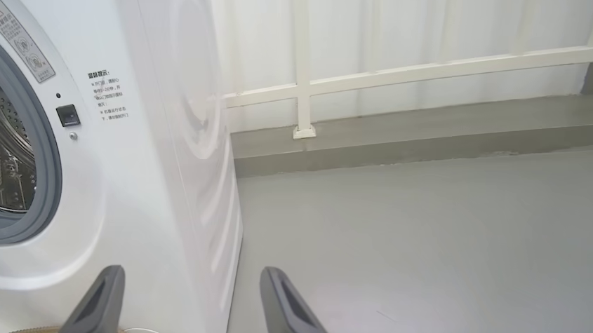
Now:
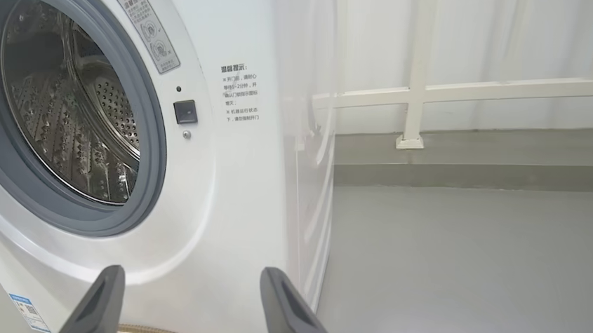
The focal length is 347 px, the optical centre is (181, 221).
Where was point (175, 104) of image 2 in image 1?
[58, 109]
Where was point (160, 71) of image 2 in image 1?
[38, 80]
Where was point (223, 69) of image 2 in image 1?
[90, 76]
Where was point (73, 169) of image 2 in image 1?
out of view
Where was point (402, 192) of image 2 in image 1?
[303, 176]
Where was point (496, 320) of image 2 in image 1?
[380, 273]
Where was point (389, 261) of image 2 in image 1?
[294, 237]
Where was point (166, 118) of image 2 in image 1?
[53, 123]
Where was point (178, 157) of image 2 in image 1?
[69, 158]
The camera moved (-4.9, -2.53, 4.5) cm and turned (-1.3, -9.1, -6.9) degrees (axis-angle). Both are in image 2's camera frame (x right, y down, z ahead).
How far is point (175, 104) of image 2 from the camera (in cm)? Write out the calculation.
In image 1: (58, 109)
Lens distortion: small
Corrected for the turn = (58, 109) rotated by (1.3, 9.1, 6.9) degrees = (130, 94)
Disparity in x = 130 − 175 = -45 px
Pixels from centre = 130 − 181 = -51 px
Depth = (focal length × move right − pixels from centre × move ahead) / disparity = (347 × (-4.9) − (-51) × 4.5) / (-45) = (-1700.3 − (-229.5)) / (-45) = -1470.8 / (-45) = 32.7 cm
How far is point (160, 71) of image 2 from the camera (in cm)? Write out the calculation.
In image 1: (38, 80)
Lens distortion: small
Corrected for the turn = (38, 80) rotated by (1.3, 9.1, 6.9) degrees = (115, 65)
Disparity in x = 115 − 160 = -45 px
Pixels from centre = 115 − 181 = -66 px
Depth = (focal length × move right − pixels from centre × move ahead) / disparity = (347 × (-4.9) − (-66) × 4.5) / (-45) = (-1700.3 − (-297)) / (-45) = -1403.3 / (-45) = 31.2 cm
